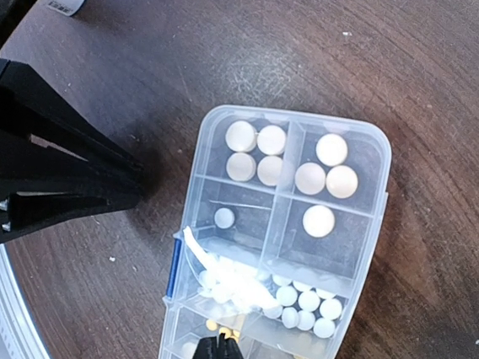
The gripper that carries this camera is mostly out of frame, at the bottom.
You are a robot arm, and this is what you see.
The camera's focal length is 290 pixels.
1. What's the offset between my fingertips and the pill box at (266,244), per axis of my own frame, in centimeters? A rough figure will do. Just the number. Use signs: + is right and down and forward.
(2, -3, 2)
